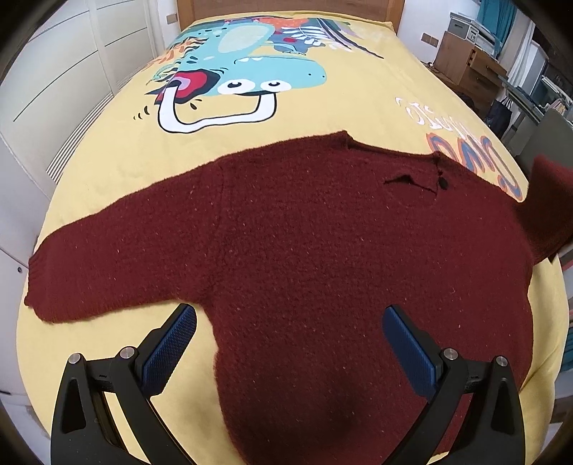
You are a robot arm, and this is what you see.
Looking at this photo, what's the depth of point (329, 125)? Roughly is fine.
32 cm
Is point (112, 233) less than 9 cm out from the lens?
No
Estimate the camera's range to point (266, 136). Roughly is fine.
30 cm
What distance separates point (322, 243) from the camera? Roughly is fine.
22 cm
